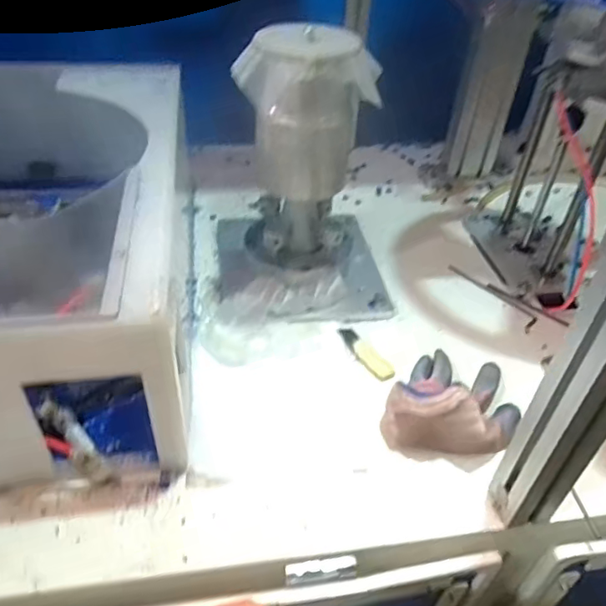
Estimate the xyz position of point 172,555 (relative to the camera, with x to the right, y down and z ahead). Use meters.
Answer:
(-0.106, 0.204, 0.435)

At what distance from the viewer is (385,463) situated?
50.7cm

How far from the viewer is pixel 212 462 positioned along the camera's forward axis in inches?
19.47

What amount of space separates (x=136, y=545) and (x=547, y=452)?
332mm

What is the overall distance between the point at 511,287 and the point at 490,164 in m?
0.295

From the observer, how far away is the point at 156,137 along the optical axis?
0.595 m

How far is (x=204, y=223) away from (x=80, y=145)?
0.710ft

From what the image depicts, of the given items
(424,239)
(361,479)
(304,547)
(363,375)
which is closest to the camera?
(304,547)

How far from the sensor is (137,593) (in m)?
0.421

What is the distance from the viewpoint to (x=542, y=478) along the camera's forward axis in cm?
41.6

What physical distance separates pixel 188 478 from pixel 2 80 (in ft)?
2.022

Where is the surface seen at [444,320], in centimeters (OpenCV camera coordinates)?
(17.8, 2.3, 67.8)

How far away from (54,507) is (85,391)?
104mm

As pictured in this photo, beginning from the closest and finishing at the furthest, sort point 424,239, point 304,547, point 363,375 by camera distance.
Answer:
point 304,547, point 363,375, point 424,239

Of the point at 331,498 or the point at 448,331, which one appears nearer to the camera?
the point at 331,498

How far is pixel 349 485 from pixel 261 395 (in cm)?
12.9

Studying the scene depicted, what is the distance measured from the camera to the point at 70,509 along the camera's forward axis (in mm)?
460

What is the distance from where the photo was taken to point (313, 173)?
24.47 inches

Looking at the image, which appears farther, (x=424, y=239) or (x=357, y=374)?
(x=424, y=239)

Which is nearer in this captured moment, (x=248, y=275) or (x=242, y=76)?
(x=242, y=76)

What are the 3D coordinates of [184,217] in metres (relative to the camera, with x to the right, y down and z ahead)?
(-0.179, -0.130, 0.814)

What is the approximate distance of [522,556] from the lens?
0.508 meters

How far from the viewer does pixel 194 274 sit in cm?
71.3
